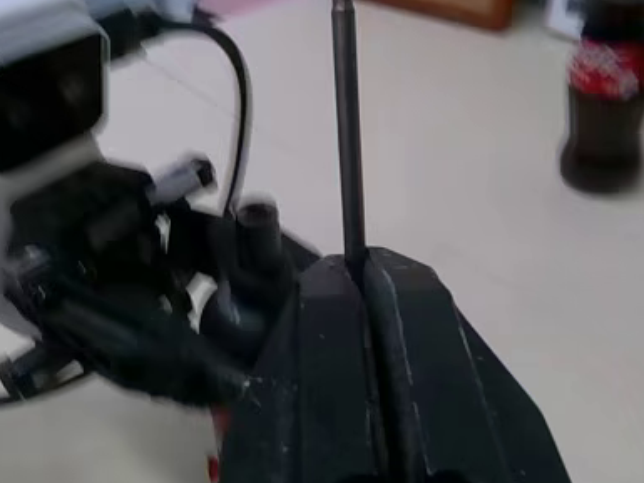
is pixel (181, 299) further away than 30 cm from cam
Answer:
nope
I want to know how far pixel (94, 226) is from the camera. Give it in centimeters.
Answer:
Somewhere near 19.5 cm.
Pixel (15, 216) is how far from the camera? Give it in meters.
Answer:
0.200 m.
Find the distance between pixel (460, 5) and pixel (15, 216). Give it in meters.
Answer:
About 0.658 m apart.
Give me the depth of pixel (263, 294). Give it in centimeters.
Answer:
That's 19.1 cm.
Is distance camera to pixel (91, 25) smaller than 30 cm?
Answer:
yep
